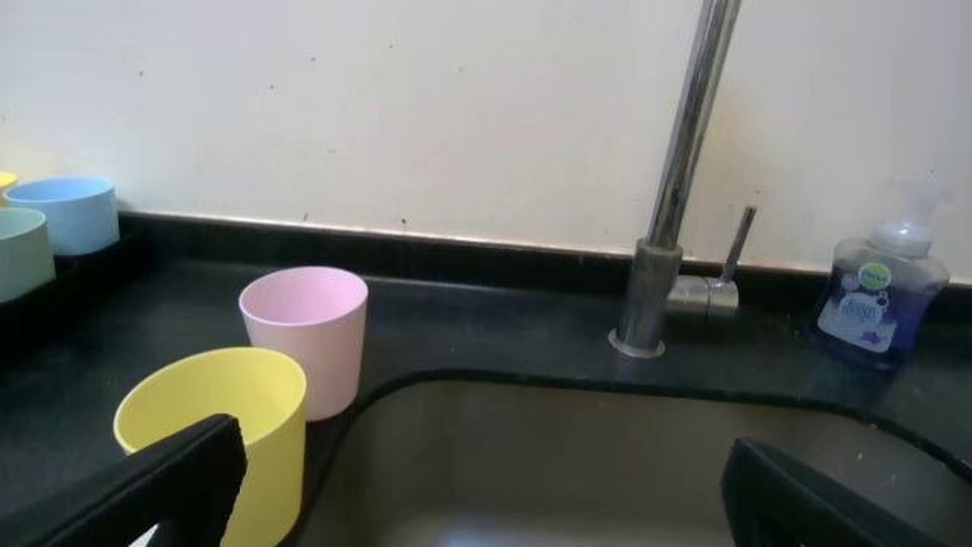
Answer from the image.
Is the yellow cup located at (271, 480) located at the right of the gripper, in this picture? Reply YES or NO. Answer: NO
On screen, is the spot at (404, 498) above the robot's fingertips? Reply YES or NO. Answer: NO
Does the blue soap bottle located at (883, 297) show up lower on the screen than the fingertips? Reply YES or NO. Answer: NO
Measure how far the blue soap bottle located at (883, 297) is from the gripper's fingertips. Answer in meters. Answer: 0.449
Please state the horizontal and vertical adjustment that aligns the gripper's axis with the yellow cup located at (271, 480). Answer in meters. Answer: 0.098 to the left, then 0.112 down
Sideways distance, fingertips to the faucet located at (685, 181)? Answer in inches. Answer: 5.8 to the right
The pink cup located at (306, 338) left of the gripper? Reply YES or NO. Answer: YES
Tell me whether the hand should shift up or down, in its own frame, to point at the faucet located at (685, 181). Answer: down
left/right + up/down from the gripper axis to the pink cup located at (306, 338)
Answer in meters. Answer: 0.106 to the left, then 0.093 down
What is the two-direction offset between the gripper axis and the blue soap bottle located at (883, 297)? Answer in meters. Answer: 0.323 to the right, then 0.132 down
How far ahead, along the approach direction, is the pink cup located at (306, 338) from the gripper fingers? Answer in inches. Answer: 6.4
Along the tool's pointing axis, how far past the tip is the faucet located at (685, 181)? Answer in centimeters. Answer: 29.7
